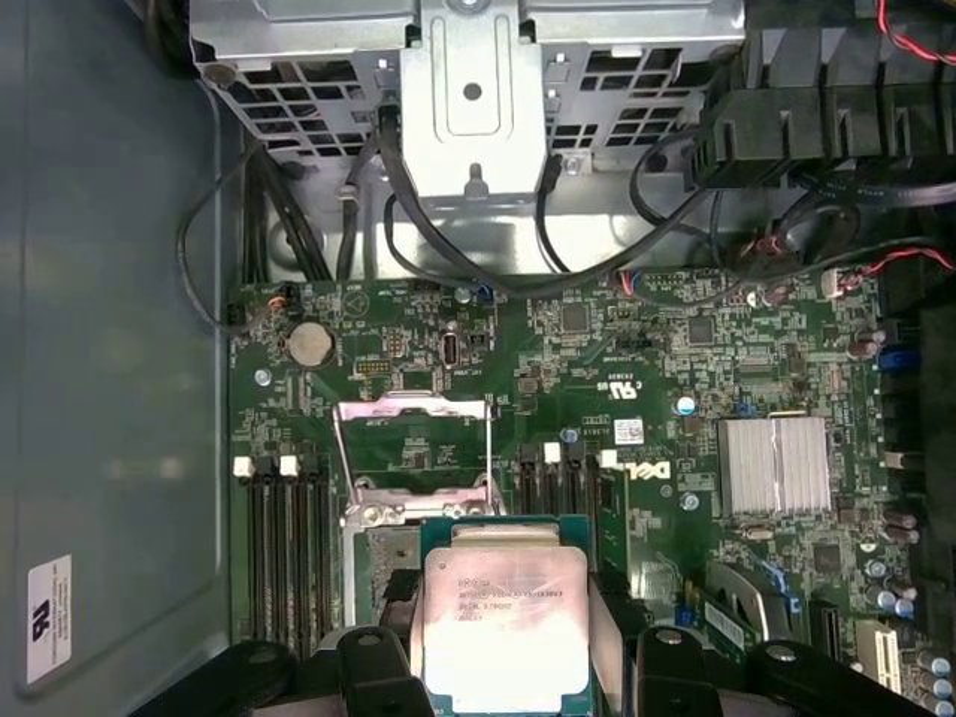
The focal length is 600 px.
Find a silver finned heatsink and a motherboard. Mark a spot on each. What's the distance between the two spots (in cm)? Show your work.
Silver finned heatsink: pixel (774, 466), depth ≈ 26.0 cm
Motherboard: pixel (711, 433), depth ≈ 27.1 cm
Offset across the image ≈ 2.7 cm
Depth offset = 27.1 - 26.0 = 1.1 cm
Straight-line distance = √(offset across the image² + depth offset²) = √(2.7² + 1.1²) = 2.9 cm
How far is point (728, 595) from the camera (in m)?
0.23
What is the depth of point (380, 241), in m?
0.29
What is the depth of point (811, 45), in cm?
20.0
